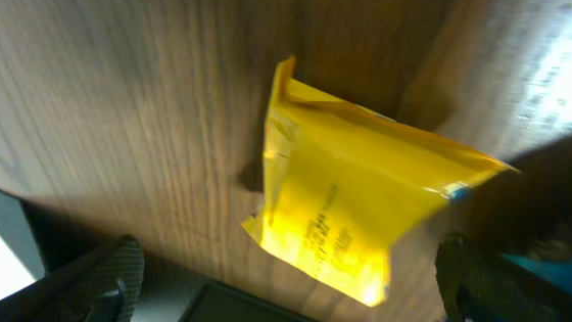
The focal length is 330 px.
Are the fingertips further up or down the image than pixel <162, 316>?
up

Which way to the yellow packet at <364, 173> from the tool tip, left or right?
right

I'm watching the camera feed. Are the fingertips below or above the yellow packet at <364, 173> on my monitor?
below

